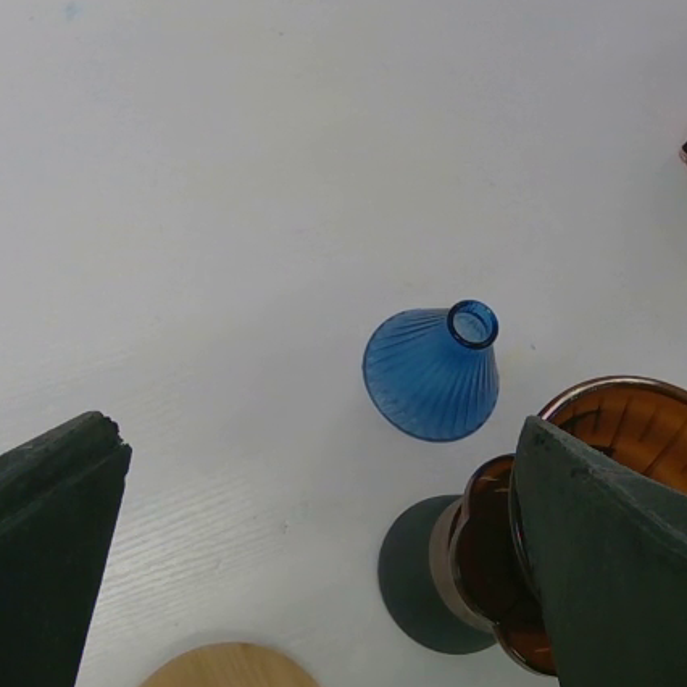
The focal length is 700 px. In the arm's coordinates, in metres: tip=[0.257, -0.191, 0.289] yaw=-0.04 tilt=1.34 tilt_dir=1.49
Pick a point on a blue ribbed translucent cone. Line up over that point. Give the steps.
Blue ribbed translucent cone: at (431, 373)
Going straight down, the gripper lands at: (241, 583)
Error right in the picture ≈ 0.104 m
Error up in the picture ≈ 0.120 m
Picture right, in the arm's axes = (cos(yaw), sin(yaw)) = (cos(-0.04), sin(-0.04)) = (0.999, -0.040)
Picture up, in the arm's axes = (-sin(yaw), cos(yaw)) = (0.040, 0.999)
Move = error right * picture right + error up * picture up = 0.104 * (0.999, -0.040) + 0.120 * (0.040, 0.999) = (0.109, 0.116) m
Target = tip + move = (0.257, -0.191) + (0.109, 0.116) = (0.366, -0.075) m
Distance to move = sqrt(0.109^2 + 0.116^2) = 0.159 m
Lined up before moving (within 0.02 m)? 0.159 >= 0.02, so no
